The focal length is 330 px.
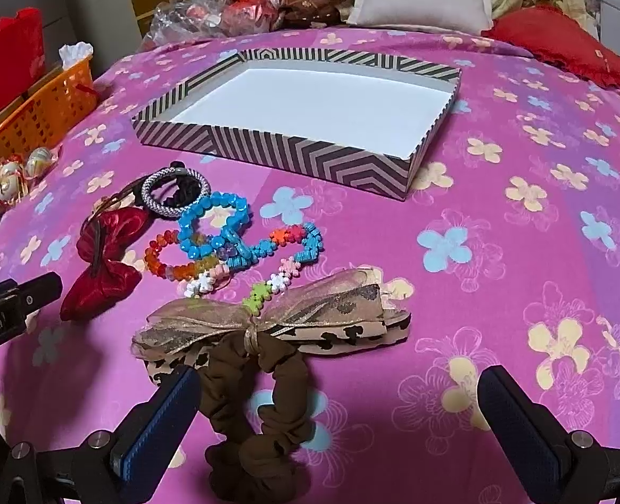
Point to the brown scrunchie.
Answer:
(257, 430)

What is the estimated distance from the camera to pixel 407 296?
18.0 centimetres

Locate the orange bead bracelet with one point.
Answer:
(178,265)

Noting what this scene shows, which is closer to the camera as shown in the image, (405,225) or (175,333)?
(175,333)

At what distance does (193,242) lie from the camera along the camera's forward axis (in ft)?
0.697

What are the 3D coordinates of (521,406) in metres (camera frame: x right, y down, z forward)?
(0.058, 0.042, 0.070)

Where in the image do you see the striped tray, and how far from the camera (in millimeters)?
(279, 153), 254 millimeters

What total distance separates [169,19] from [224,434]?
1.051 meters

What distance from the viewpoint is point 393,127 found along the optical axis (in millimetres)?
297

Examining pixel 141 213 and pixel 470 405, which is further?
pixel 141 213

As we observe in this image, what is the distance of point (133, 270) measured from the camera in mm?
213

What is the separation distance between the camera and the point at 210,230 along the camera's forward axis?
0.236m

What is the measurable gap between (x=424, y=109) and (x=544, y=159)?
13.8cm

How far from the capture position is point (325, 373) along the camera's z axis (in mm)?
157

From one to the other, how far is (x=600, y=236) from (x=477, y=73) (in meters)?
0.339

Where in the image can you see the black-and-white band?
[172,196]

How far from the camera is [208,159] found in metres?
0.301

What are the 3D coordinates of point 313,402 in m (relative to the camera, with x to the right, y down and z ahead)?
(0.001, 0.073, 0.149)

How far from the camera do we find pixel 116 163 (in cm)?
34.4

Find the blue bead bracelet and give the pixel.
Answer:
(215, 228)

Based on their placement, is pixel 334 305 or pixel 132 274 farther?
pixel 132 274

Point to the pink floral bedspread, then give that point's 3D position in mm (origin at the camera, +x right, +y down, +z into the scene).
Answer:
(571,228), at (201, -23, 195)

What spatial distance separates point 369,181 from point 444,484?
0.195 m
